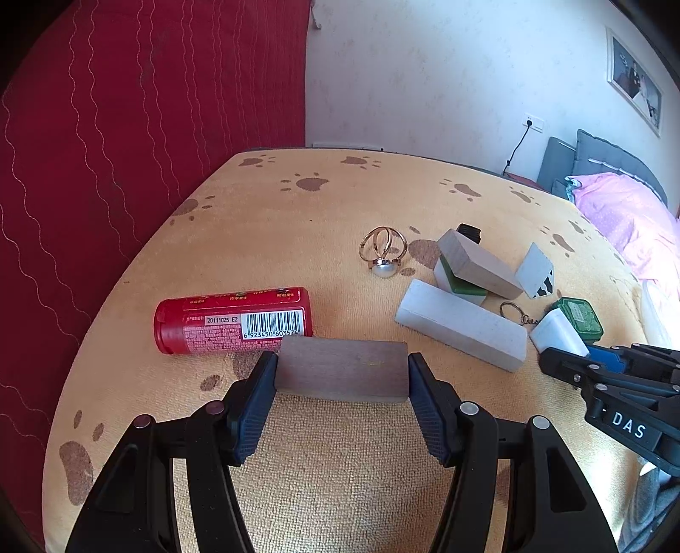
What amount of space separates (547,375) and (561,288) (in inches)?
4.84

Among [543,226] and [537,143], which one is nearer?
[543,226]

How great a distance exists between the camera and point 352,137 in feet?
4.348

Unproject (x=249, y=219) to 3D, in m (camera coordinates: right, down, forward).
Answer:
(-0.090, -0.068, 0.241)

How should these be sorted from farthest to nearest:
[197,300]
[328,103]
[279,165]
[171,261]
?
[328,103] → [279,165] → [171,261] → [197,300]

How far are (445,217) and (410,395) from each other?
22.0 centimetres

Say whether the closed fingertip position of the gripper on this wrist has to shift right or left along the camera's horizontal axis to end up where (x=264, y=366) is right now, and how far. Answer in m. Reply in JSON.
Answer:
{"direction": "left", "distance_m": 0.031}

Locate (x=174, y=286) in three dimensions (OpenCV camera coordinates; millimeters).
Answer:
(-128, -2, 173)

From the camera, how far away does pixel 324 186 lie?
0.975 feet

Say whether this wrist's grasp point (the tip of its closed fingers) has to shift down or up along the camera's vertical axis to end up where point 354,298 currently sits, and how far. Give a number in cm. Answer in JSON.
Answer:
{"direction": "up", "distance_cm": 2.9}

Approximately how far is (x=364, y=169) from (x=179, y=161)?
0.260m

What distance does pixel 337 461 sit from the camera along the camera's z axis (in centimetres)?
10.3

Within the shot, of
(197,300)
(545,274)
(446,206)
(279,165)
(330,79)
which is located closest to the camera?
(197,300)

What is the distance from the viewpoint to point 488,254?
0.168 metres

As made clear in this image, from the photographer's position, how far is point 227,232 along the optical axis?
8.86 inches

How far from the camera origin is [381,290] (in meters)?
0.182

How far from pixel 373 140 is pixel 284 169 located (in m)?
1.233

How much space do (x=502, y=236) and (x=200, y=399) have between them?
313 mm

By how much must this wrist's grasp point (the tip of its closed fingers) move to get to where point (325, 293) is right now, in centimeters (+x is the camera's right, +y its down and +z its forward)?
(-1.0, -3.2, 4.6)

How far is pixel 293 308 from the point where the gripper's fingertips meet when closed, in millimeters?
34

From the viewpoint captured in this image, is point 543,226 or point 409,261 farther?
point 543,226

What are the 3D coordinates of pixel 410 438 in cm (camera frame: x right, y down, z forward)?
(3.5, 7.4, 11.2)

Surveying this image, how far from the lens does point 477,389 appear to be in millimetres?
130

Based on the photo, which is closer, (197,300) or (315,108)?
(197,300)

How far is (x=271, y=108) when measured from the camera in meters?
0.629

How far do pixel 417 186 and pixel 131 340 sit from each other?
351 mm

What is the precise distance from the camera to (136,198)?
19.7cm
